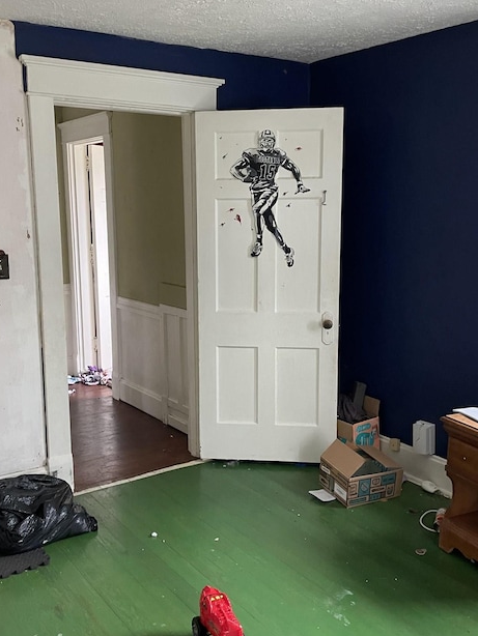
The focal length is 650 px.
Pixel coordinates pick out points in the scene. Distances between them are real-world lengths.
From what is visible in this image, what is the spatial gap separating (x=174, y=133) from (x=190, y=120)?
1.88 ft

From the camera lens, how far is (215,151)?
12.3ft

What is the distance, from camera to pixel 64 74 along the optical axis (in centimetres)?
330

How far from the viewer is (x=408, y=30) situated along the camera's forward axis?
3.46m

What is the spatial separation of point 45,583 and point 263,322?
1.85 m

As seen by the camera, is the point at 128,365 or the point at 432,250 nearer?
the point at 432,250

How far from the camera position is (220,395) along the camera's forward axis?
4003mm

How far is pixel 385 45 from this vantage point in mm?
3766

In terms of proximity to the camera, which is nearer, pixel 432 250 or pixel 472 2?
pixel 472 2

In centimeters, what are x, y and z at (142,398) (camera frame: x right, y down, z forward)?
(-76, 63, 511)

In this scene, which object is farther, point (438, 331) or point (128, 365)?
point (128, 365)

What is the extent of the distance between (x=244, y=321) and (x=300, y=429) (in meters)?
0.74

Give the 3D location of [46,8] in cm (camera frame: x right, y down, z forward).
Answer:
(-89, -143, 294)

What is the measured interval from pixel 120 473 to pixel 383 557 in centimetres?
165

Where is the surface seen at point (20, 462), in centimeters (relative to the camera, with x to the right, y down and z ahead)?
(-117, 77, 346)

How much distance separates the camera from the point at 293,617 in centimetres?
255

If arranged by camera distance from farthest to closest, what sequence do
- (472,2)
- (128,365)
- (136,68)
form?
(128,365) > (136,68) > (472,2)

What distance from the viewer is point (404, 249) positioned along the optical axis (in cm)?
380

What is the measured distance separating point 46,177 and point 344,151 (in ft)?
6.25

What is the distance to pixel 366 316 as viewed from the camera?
4.13 metres

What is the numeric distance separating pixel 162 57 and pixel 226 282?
1.34 m

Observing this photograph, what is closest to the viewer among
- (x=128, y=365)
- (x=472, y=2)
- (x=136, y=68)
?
(x=472, y=2)

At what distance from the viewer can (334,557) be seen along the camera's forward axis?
297cm
